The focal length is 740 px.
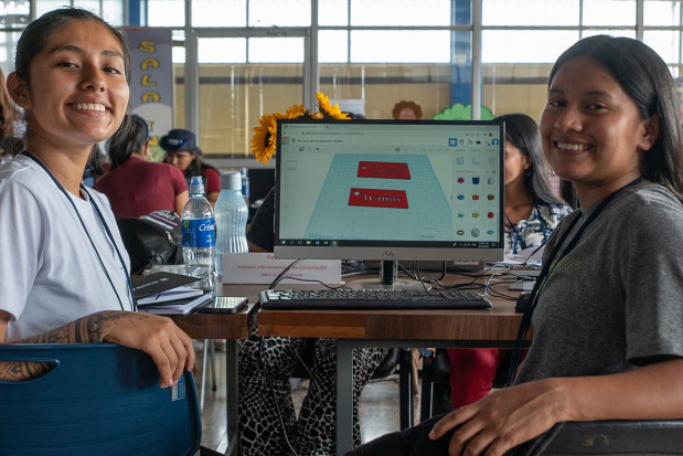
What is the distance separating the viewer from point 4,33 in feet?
26.3

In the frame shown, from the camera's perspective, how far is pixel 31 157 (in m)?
1.28

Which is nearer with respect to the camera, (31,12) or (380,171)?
(380,171)

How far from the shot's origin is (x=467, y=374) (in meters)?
2.17

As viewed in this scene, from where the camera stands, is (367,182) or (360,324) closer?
(360,324)

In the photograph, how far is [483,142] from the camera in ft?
6.14

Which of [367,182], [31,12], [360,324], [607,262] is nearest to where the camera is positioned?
[607,262]

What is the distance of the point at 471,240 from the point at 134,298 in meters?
0.87

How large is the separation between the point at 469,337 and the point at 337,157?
0.63 meters

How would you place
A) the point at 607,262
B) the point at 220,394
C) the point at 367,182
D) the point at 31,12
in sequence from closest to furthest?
the point at 607,262, the point at 367,182, the point at 220,394, the point at 31,12

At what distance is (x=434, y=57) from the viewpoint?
26.2 feet

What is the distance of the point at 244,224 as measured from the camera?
10.1ft

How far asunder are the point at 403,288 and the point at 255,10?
6817 mm

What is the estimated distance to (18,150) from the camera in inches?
62.9

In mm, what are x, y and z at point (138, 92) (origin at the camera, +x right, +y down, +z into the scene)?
(-2132, -1425, 7786)

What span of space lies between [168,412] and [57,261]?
318mm

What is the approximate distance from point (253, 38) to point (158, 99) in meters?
1.22

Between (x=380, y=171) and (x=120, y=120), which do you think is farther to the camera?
(x=380, y=171)

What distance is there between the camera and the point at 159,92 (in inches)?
307

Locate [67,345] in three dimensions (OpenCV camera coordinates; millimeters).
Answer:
(-325, 139, 877)

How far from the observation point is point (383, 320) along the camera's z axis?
146cm

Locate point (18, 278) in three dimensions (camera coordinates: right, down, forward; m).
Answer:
(-0.47, 0.07, 1.06)

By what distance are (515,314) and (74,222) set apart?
846 mm
